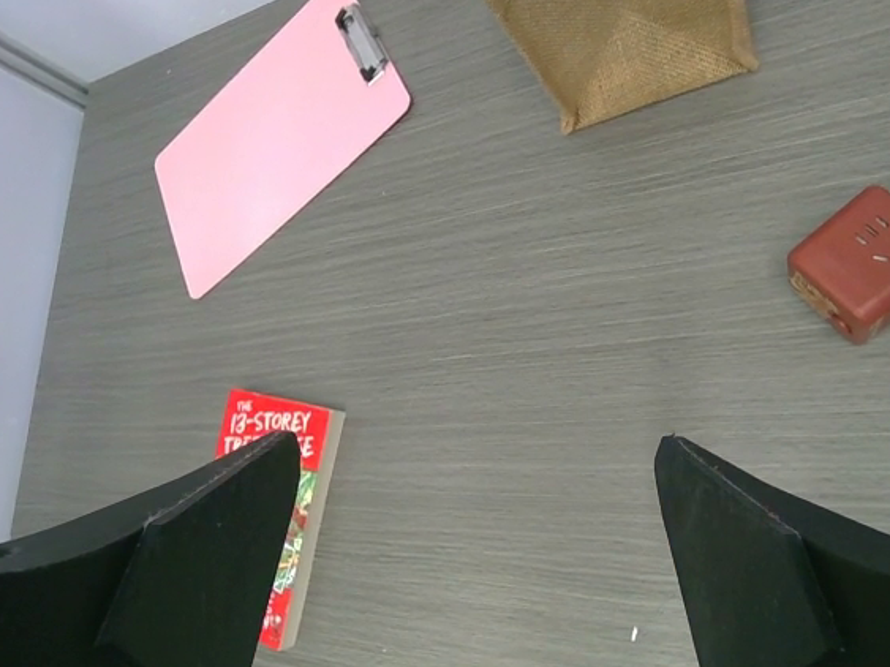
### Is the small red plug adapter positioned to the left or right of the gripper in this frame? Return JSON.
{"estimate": "right"}

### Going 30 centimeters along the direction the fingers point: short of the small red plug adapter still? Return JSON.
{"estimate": false}

